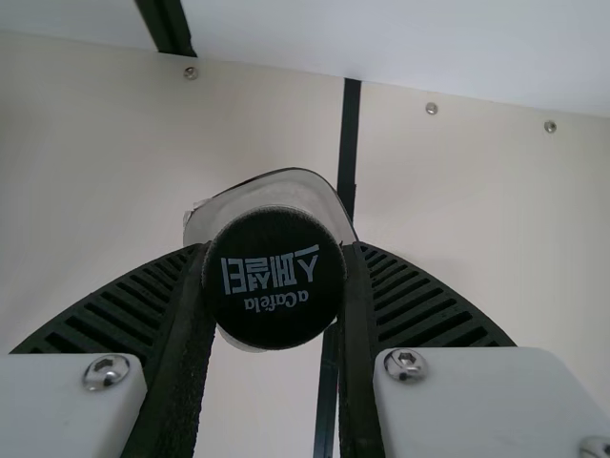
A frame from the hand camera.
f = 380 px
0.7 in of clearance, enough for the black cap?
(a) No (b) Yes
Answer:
a
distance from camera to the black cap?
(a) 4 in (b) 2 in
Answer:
a
